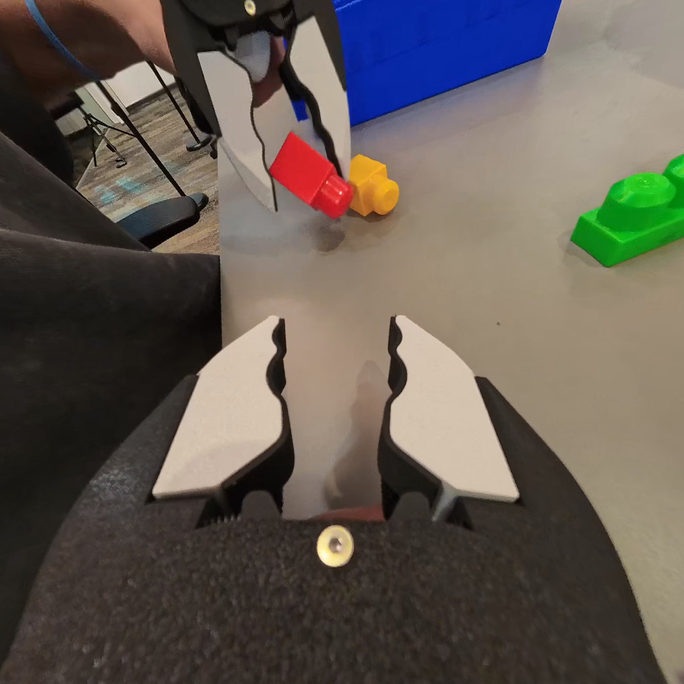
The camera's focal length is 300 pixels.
<question>For this image, determine the depth of the green two-stud block near x=636, y=213.
a) 94 mm b) 158 mm</question>
<answer>b</answer>
<question>How far is the red block near x=309, y=177 from where the picture was taken?
a) 208 mm b) 404 mm</question>
<answer>a</answer>
<question>Which is the far one, the blue bin near x=444, y=45 or the yellow block near x=372, y=188?
a) the yellow block b) the blue bin</question>
<answer>b</answer>
<question>Is the spot at x=143, y=308 further back in the scene than the spot at x=650, y=230?
a) Yes b) No</question>
<answer>a</answer>
<question>What depth does the camera see the spot at x=112, y=323 at?
a) 188 mm b) 102 mm</question>
<answer>a</answer>
